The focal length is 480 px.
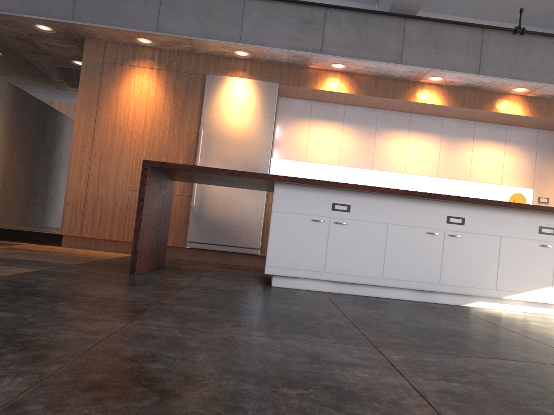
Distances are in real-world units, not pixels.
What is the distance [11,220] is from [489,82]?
6.95m

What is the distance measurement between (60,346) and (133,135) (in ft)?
16.4

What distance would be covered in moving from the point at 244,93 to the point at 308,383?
17.2 ft

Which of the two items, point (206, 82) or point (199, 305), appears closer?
point (199, 305)

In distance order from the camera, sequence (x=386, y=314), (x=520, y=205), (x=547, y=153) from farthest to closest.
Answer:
(x=547, y=153)
(x=520, y=205)
(x=386, y=314)

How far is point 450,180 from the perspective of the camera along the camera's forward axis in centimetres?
710

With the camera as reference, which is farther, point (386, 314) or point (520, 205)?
point (520, 205)

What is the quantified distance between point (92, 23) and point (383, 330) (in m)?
5.19

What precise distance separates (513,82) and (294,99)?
2911 millimetres

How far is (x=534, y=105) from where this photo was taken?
21.5ft

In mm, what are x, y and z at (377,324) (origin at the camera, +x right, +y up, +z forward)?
(469, -621, 2789)

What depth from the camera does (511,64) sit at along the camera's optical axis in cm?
604

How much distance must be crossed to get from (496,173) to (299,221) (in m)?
4.14

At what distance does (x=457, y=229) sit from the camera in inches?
168

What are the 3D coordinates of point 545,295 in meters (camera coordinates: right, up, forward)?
(2.23, -0.70, 4.31)

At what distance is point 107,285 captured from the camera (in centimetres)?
318

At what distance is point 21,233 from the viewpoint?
6.13 m

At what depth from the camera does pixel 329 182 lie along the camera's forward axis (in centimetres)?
409

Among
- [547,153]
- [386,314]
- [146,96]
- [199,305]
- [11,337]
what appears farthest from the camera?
[547,153]

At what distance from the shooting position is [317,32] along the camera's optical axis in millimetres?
5898

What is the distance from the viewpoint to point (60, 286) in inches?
115

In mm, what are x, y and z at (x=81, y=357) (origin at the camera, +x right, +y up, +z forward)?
(-686, -446, 1523)

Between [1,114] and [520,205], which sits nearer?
[520,205]
